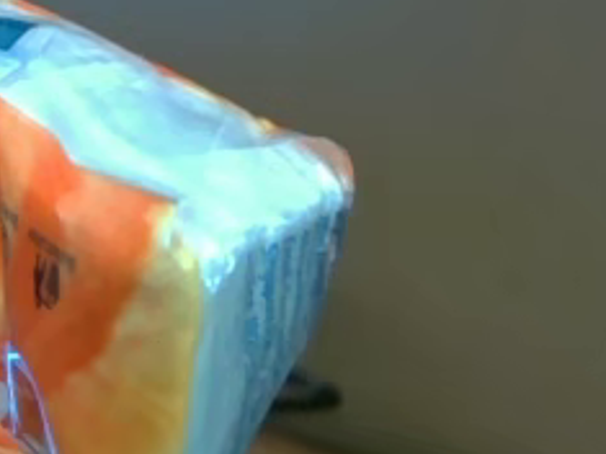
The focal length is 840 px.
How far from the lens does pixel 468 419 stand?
0.327 metres

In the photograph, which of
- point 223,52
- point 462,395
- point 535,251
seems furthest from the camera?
point 462,395

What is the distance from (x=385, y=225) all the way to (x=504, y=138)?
0.043 m

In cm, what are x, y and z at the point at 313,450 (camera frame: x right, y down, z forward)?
(0.3, 8.5, 32.7)

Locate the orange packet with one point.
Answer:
[94, 344]

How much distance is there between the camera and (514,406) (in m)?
0.320

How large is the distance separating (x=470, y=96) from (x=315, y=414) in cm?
14.7

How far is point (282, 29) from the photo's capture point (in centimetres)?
21.2

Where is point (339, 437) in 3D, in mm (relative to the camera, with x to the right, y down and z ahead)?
(13, 82, 336)

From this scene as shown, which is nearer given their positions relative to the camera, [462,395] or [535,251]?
[535,251]

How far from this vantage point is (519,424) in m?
0.327

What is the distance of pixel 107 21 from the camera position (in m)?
0.210

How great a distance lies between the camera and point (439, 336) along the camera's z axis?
29.4 cm

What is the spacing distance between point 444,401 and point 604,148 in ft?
0.392

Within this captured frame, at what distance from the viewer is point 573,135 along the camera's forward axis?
9.29 inches

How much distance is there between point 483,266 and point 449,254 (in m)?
0.012

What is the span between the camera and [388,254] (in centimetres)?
26.7
